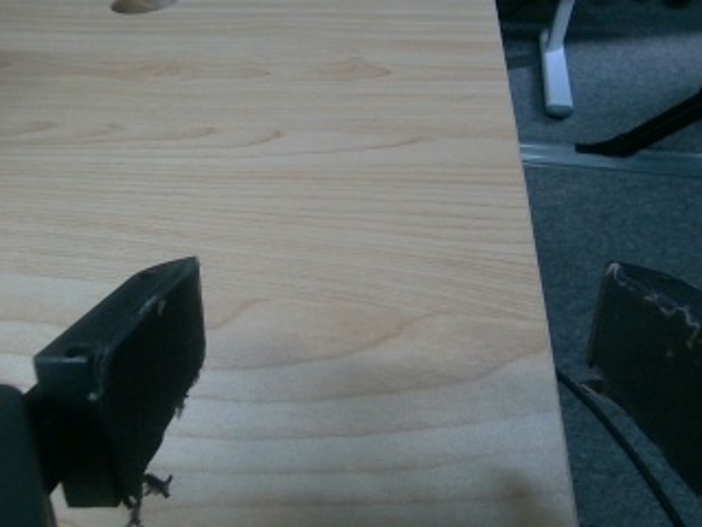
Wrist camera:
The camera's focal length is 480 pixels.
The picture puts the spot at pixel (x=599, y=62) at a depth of 133.6 centimeters.
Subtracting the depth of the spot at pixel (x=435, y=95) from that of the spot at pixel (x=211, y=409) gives -10.8 centimeters.
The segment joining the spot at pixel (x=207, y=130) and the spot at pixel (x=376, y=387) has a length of 15.5 centimeters.
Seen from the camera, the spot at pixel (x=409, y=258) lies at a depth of 16.7 centimeters.
